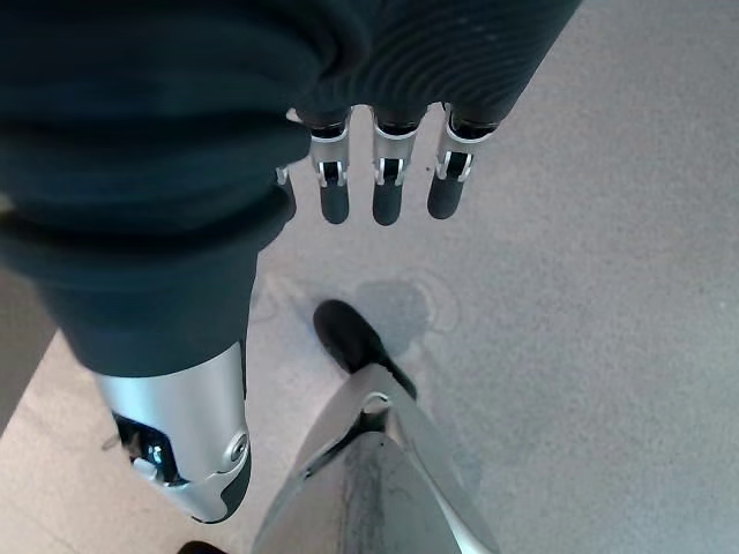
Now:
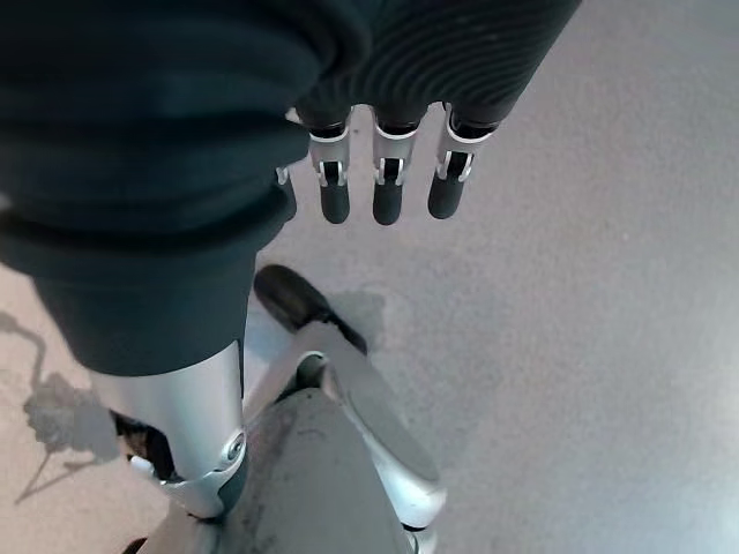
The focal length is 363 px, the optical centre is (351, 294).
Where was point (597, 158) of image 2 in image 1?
[698, 214]
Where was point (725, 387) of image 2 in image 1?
out of view
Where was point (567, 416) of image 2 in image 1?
[631, 495]
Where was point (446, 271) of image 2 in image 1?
[510, 323]
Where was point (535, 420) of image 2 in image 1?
[594, 495]
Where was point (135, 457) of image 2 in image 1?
on the gripper
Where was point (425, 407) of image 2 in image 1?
[474, 464]
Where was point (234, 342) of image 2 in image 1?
on the gripper
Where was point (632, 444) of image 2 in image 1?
[699, 535]
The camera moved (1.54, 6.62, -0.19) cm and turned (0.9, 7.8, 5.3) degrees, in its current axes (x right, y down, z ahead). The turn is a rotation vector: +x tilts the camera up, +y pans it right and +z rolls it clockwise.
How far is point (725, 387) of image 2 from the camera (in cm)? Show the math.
Same point in image 1: out of view, so can't triangulate
Estimated depth ≈ 52.2 cm
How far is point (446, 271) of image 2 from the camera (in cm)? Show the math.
Same point in image 1: (510, 323)
Lens distortion: small
With the camera's turn undone = (510, 323) rotated by (-0.9, -7.8, -5.3) degrees = (456, 315)
Shift in y = 315 - 271 = 44 px
Pixels from centre = 315 - 294 = 21 px
Depth = (focal length · move down - pixels from centre · move ahead) / shift = (363 · 6.62 - 21 · (-0.19)) / 44 = (2403.06 - (-3.99)) / 44 = 2407.05 / 44 = 54.7 cm
